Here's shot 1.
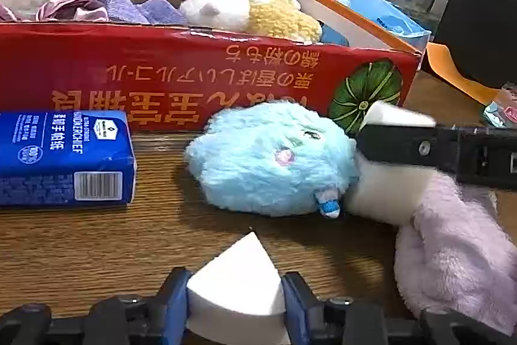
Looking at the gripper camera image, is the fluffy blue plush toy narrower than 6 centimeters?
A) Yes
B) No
B)
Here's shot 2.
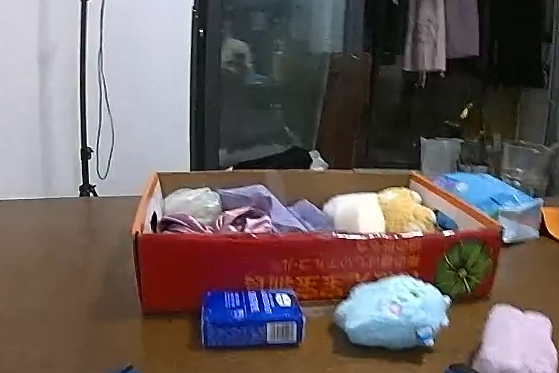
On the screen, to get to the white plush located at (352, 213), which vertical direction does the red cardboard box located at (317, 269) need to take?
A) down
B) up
B)
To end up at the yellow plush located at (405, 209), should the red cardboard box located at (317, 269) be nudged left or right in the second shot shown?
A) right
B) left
A)
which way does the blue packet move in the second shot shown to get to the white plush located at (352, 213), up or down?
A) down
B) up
B)
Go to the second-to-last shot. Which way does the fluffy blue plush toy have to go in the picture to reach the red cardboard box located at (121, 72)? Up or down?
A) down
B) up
B)
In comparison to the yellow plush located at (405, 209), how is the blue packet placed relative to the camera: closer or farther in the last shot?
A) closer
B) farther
A)
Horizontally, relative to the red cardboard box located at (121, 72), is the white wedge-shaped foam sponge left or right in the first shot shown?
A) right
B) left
A)
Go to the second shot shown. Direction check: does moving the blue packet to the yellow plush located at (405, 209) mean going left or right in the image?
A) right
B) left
A)
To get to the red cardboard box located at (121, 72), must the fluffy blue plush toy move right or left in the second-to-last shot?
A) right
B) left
B)
